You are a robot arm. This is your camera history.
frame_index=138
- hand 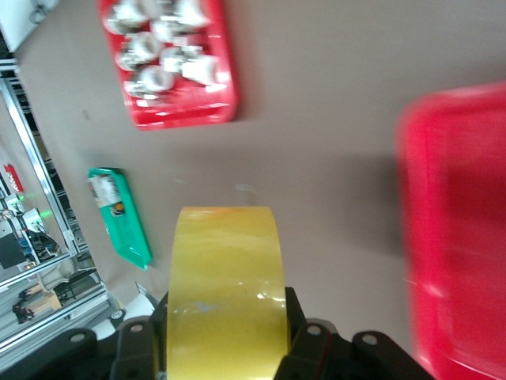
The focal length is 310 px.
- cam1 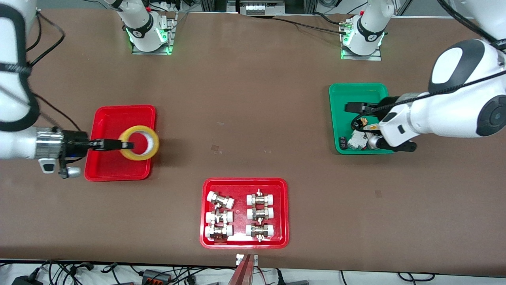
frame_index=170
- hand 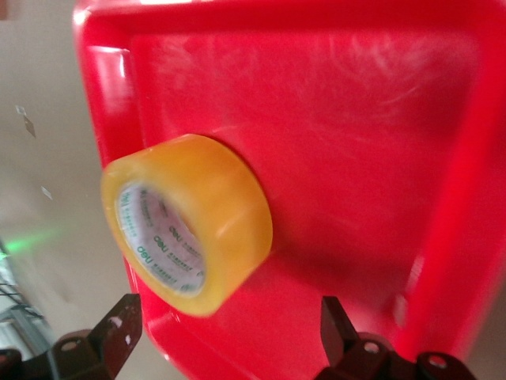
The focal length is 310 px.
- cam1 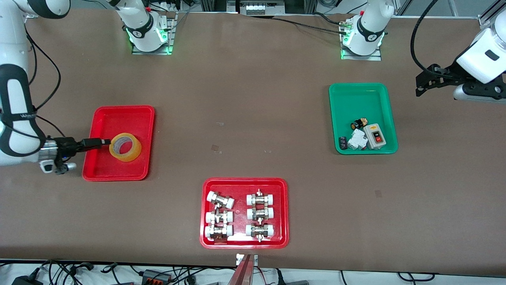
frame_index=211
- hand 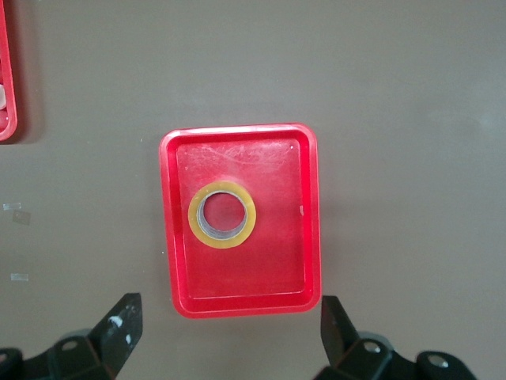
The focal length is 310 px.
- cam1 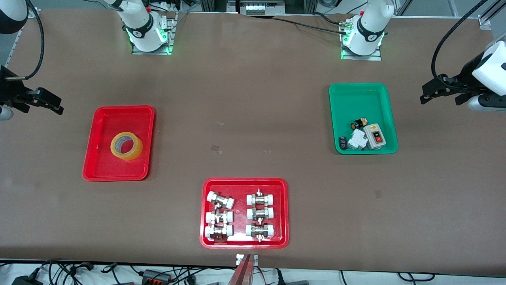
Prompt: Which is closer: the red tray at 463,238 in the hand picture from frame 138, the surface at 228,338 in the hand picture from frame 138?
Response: the surface at 228,338 in the hand picture from frame 138

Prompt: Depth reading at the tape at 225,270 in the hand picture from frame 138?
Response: 12.8 cm

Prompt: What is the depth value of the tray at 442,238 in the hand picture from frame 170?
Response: 13.4 cm

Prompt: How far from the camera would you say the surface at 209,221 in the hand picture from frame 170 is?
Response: 16.6 cm

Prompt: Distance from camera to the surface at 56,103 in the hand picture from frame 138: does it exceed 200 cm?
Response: no

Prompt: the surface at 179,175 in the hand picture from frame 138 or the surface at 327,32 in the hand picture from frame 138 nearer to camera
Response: the surface at 327,32 in the hand picture from frame 138

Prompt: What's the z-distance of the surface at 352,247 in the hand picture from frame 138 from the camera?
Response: 40.6 cm

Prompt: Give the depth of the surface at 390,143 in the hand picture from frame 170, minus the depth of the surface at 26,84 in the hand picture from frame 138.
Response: -116.7 cm

